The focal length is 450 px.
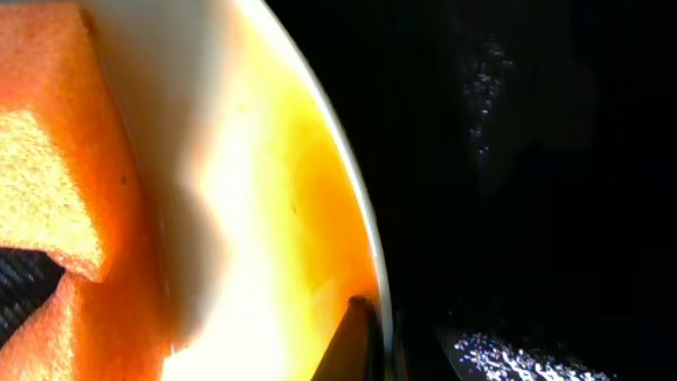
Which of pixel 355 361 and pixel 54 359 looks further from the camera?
pixel 54 359

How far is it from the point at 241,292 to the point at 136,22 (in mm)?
62

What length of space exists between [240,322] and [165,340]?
2.1 cm

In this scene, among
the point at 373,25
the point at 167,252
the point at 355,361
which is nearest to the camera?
the point at 355,361

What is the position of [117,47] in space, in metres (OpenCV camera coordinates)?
(-0.045, -0.029, 0.093)

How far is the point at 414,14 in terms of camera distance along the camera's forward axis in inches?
3.35

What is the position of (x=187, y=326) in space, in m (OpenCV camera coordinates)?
(-0.037, 0.033, 0.114)

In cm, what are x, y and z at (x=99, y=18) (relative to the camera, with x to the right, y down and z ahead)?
(-4.8, -3.5, 9.1)

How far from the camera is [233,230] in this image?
0.102 metres

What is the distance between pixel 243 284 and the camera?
10.5 centimetres

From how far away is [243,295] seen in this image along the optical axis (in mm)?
105

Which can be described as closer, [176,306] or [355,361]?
[355,361]

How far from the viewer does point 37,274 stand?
9.7 cm

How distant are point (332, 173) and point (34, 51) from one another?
0.182 feet

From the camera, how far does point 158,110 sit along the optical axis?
0.316 ft

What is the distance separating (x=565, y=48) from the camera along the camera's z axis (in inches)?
2.89

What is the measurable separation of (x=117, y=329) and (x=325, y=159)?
57 millimetres

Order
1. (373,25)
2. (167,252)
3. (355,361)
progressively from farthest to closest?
(167,252), (373,25), (355,361)

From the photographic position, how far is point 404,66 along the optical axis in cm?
8.9

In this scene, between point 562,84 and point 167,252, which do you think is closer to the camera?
point 562,84

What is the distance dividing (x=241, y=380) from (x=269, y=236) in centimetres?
3.7

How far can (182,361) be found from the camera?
115mm
